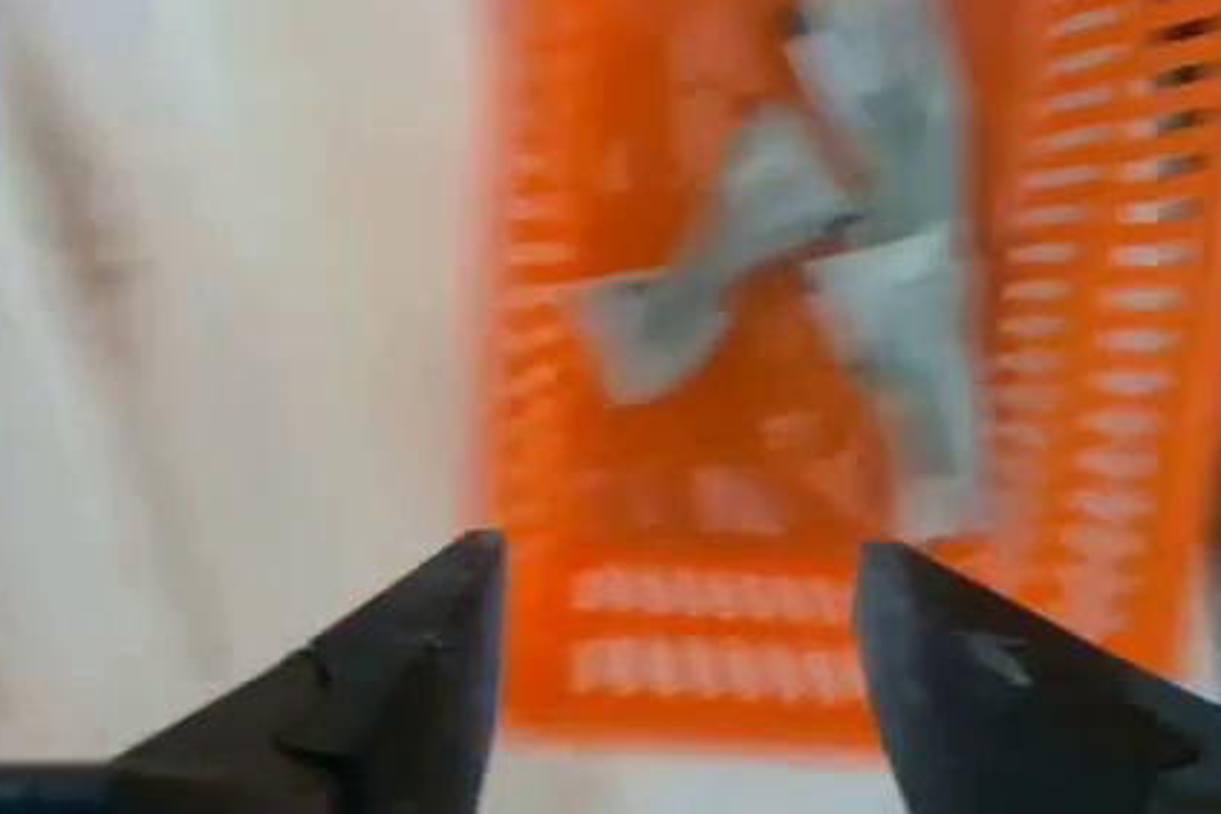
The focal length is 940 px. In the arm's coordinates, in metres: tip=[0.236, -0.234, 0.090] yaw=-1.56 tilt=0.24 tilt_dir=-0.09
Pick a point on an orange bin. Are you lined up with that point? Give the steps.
Orange bin: pixel (691, 503)
Spot straight below the gripper: (649, 473)
Error right in the image ≈ 0.009 m
Error up in the image ≈ -0.006 m
Image right, in the arm's axes = (cos(yaw), sin(yaw)) = (cos(-1.56), sin(-1.56)) = (0.011, -1.000)
Image up, in the arm's axes = (-sin(yaw), cos(yaw)) = (1.000, 0.011)
Move = error right × image right + error up × image up = 0.009 × (0.011, -1.000) + (-0.006) × (1.000, 0.011) = (-0.006, -0.009) m
Target = tip + move = (0.236, -0.234) + (-0.006, -0.009) = (0.230, -0.243) m
Distance to move = √((-0.006)² + (-0.009)²) = 0.011 m
Lined up (within 0.02 m)? 0.011 < 0.02, so yes
